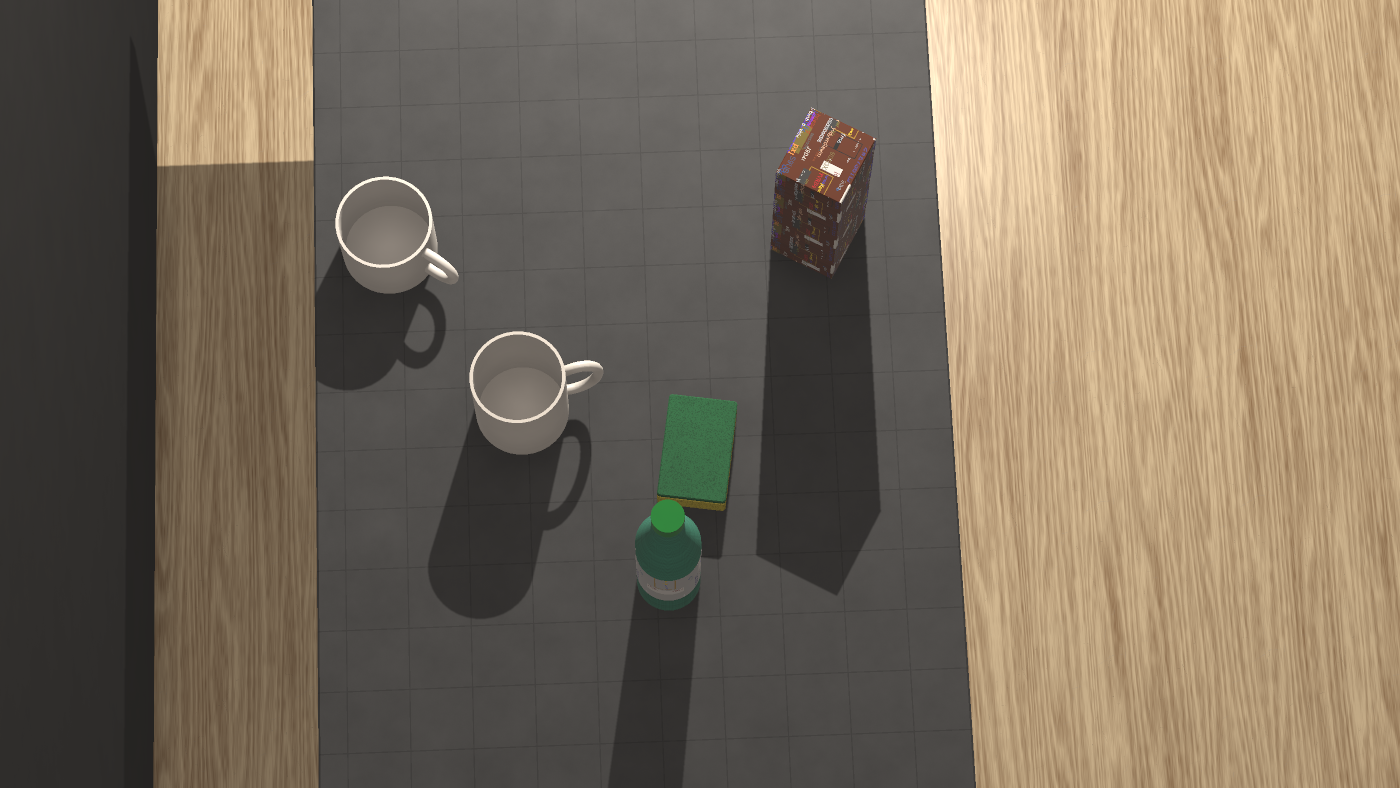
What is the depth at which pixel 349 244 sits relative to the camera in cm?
334.1

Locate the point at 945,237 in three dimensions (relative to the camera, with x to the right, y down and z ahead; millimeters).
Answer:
(287, -183, 4039)

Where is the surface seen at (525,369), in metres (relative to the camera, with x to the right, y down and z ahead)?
(-0.167, -0.023, 3.305)

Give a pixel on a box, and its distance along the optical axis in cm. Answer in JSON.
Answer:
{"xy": [821, 192], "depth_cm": 313.9}

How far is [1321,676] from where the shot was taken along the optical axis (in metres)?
3.888

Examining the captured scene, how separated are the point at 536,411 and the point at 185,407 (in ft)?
2.654

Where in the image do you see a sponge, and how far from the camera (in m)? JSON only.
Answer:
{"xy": [697, 452], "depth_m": 3.251}

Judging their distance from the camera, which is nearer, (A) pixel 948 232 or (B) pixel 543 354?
(B) pixel 543 354

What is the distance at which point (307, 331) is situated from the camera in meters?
4.001

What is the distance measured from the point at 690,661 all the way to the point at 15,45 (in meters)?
0.841

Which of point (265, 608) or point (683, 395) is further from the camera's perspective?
point (265, 608)

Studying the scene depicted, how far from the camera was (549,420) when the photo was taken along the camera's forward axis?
3.214 meters

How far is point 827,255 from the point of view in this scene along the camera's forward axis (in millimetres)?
3281

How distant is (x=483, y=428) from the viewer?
3261 millimetres

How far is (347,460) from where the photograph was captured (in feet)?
10.766

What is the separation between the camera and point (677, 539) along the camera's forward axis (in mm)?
3057

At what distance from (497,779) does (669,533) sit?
0.328 metres

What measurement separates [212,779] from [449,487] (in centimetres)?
73.3

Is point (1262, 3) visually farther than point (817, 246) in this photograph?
Yes
